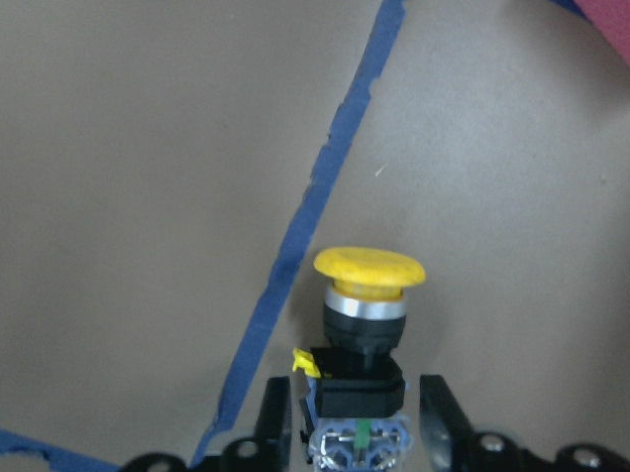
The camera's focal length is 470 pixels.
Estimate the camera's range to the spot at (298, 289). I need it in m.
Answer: Looks like 0.181 m.
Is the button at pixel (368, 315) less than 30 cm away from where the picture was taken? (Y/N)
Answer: Y
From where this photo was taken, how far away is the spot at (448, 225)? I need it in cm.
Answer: The depth is 18.5 cm.
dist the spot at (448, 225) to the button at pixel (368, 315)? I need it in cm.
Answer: About 5.4 cm.
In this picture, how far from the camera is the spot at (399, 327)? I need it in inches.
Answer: The spot at (399, 327) sits about 6.3 in away.
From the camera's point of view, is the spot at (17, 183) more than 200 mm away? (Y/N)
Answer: N
